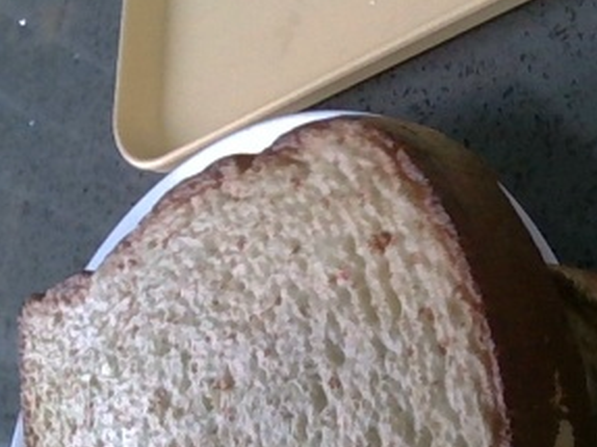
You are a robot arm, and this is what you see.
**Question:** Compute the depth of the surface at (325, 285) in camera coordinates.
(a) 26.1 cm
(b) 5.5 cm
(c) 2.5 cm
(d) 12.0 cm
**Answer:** (d) 12.0 cm

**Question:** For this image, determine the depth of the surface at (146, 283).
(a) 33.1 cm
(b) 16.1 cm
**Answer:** (b) 16.1 cm

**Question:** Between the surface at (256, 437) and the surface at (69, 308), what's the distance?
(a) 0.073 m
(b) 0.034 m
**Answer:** (a) 0.073 m

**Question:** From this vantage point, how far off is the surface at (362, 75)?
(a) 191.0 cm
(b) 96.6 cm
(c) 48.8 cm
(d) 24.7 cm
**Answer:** (d) 24.7 cm

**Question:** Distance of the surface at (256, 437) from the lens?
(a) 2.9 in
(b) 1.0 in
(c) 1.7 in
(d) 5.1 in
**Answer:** (d) 5.1 in

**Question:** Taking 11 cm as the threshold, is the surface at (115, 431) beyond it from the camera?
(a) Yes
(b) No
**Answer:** (a) Yes

